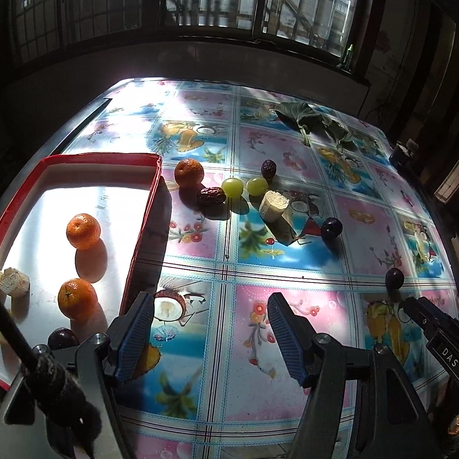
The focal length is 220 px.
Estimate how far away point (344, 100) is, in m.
1.003
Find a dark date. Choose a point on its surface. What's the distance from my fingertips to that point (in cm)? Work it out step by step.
Where the fingertips would meet: at (210, 295), depth ≈ 13.1 cm
Dark date: at (208, 196), depth ≈ 23.7 cm
Ahead = object depth - fingertip depth = 23.7 - 13.1 = 10.6 cm
Right of the fingertips ≈ -0.2 cm
Down from the fingertips ≈ -8.1 cm
Straight-line distance = sqrt(ahead^2 + right^2 + down^2) = sqrt(10.6^2 + (-0.2)^2 + (-8.1)^2) = 13.3 cm
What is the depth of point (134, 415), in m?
0.125
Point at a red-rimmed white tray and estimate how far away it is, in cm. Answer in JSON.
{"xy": [112, 187], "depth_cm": 25.3}
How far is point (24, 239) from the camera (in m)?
0.199
